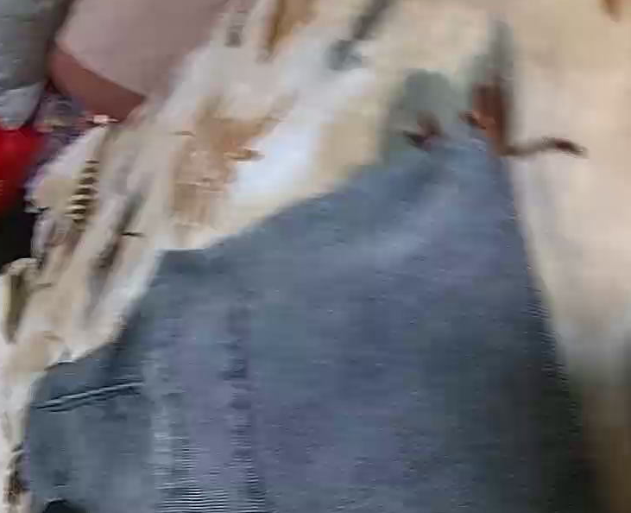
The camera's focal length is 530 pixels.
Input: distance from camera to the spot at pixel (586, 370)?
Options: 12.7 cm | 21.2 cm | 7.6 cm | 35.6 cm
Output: 12.7 cm
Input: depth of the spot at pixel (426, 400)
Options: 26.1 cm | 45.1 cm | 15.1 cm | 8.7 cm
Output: 15.1 cm
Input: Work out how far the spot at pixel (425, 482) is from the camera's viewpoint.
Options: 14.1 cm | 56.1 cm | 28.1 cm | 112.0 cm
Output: 14.1 cm
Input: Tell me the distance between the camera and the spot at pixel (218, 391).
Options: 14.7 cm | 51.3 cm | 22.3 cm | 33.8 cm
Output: 22.3 cm
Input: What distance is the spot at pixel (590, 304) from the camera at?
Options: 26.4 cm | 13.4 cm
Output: 13.4 cm
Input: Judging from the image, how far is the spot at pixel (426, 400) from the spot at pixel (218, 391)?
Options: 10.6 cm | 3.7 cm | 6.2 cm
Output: 10.6 cm
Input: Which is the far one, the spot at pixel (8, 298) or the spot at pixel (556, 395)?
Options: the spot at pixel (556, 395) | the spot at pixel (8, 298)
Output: the spot at pixel (8, 298)
